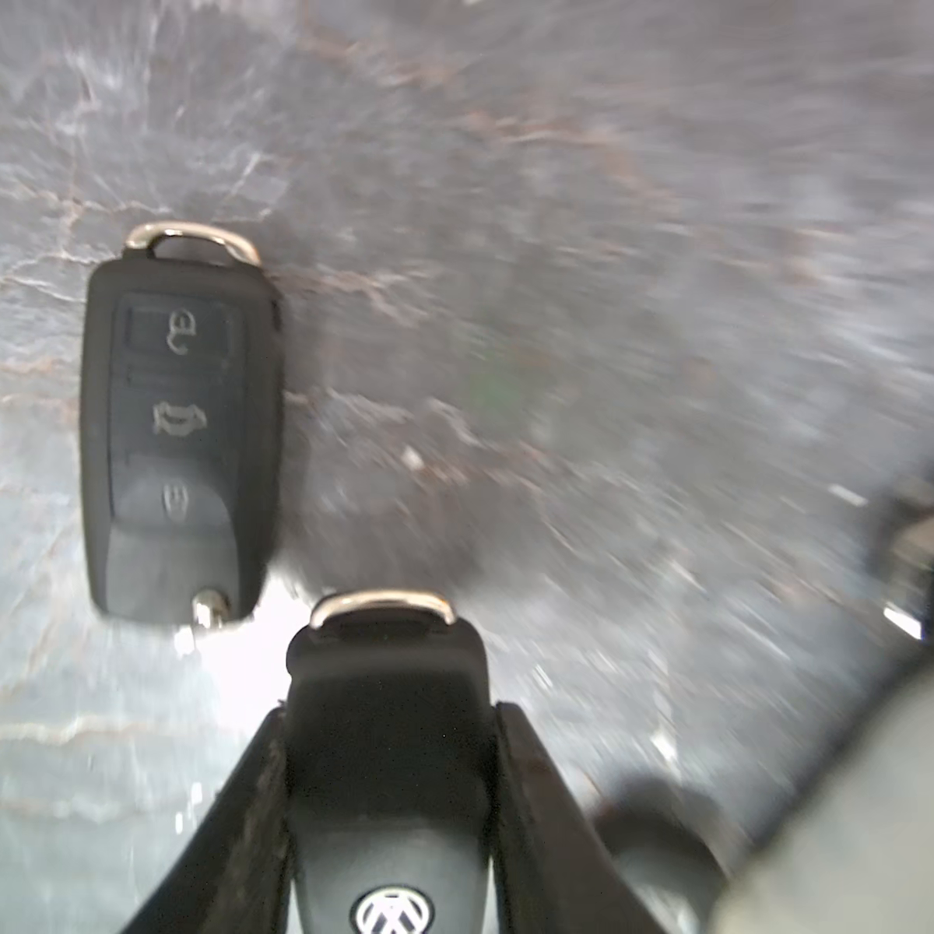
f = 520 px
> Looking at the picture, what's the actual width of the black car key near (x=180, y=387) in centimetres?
3.4cm or so.
